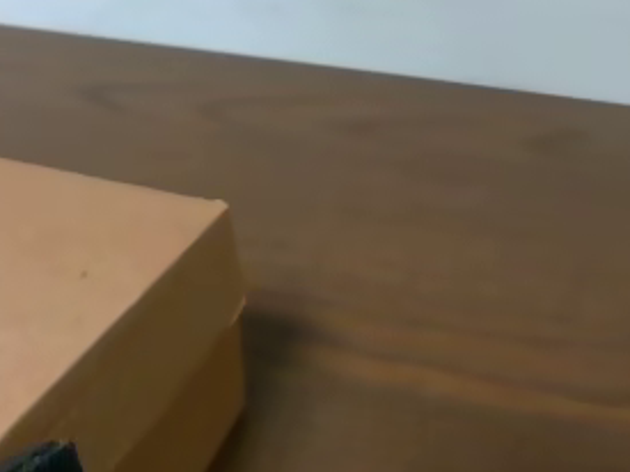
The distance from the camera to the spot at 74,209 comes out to 253 millimetres.
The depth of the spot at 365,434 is 302 millimetres.
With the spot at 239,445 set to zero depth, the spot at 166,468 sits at -50 millimetres.
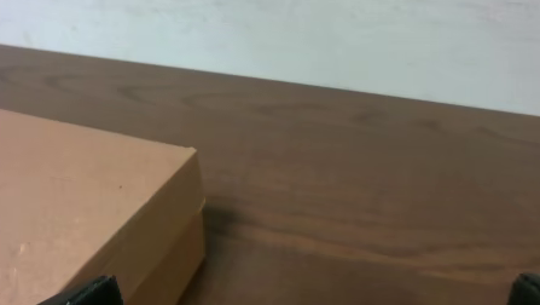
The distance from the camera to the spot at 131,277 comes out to 205 millimetres.
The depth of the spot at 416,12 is 519 millimetres.
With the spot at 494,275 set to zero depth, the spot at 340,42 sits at 260 millimetres.
